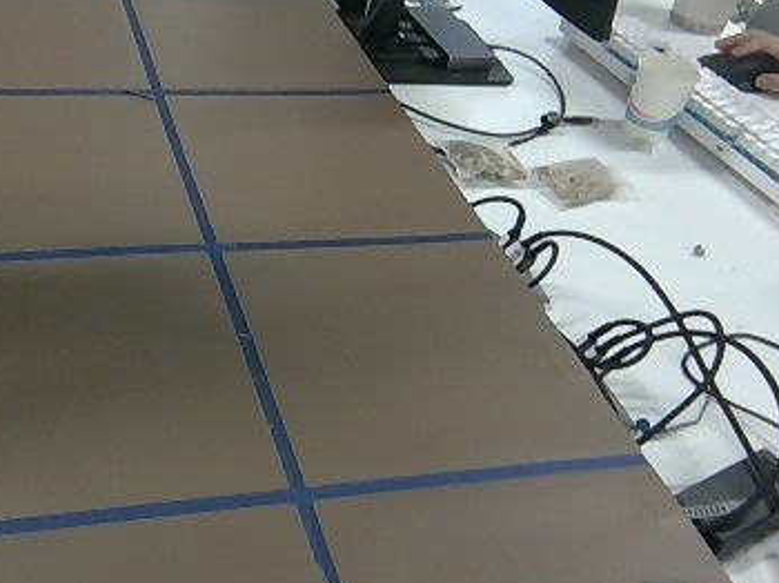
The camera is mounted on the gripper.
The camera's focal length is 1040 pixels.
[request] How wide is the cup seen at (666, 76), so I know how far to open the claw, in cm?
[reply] 6 cm.
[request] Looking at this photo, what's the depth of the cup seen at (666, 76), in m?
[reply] 1.16 m.
